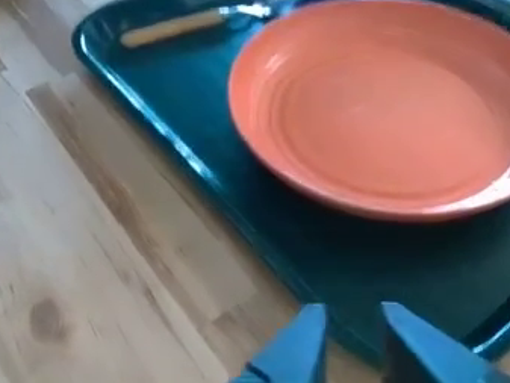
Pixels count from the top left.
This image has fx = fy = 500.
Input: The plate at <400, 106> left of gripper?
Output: No.
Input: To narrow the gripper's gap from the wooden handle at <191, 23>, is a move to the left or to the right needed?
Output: Left.
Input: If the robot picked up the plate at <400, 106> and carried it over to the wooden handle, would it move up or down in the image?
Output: Up.
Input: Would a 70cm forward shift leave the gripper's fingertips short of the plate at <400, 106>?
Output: No.
